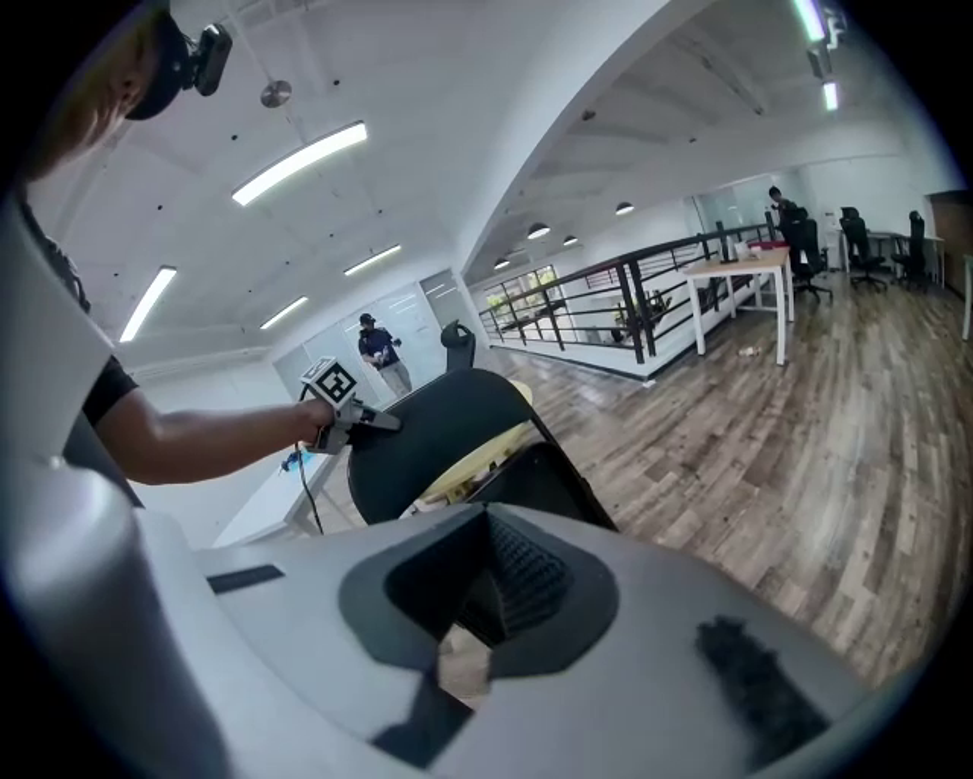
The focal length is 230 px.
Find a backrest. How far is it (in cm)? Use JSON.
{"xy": [461, 410], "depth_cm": 53.3}
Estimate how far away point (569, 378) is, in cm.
238.5
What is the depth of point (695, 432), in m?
1.027
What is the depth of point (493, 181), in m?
2.182
